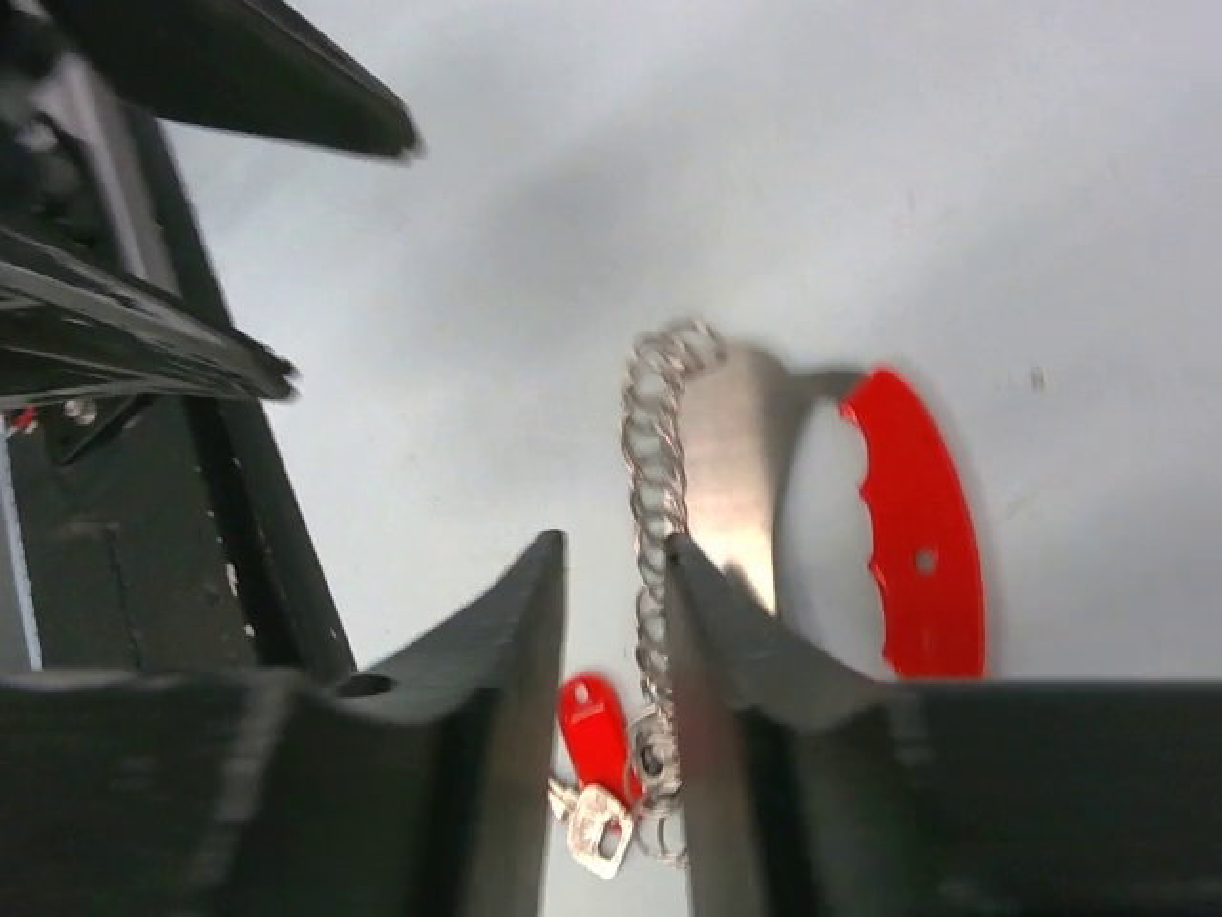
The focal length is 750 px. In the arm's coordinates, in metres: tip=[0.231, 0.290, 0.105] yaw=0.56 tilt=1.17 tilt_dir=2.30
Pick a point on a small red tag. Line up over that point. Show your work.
Small red tag: pixel (587, 711)
Where the gripper would land: (731, 585)
Error right in the picture: about -0.049 m
Error up in the picture: about -0.039 m
Picture right, in the arm's axes = (cos(yaw), sin(yaw)) = (cos(0.56), sin(0.56)) = (0.847, 0.531)
Picture up, in the arm's axes = (-sin(yaw), cos(yaw)) = (-0.531, 0.847)
Move = error right * picture right + error up * picture up = -0.049 * (0.847, 0.531) + (-0.039) * (-0.531, 0.847) = (-0.021, -0.059) m
Goal = tip + move = (0.231, 0.290) + (-0.021, -0.059) = (0.210, 0.231) m
Length of the move = sqrt((-0.021)^2 + (-0.059)^2) = 0.063 m
Already lined up (within 0.02 m)? 0.063 >= 0.02, so no
